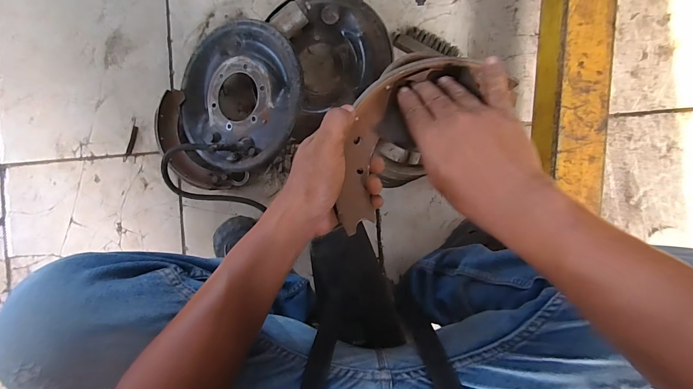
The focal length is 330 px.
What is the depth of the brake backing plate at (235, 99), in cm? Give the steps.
Edge pixels: (241, 20), (241, 172)
True size parallel to the image plane ~ 29.1 cm
Size in the image = 172 - 20 = 152 px
Depth = focal length * true size / size in the image = 330 * 29.1 / 152 = 63.2 cm
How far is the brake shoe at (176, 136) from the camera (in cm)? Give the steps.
Edge pixels: (164, 93), (241, 187)
True size parallel to the image plane ~ 24.8 cm
Size in the image = sqrt((241 - 164)**2 + (187 - 93)**2) = 122 px
Depth = focal length * true size / size in the image = 330 * 24.8 / 122 = 67.1 cm
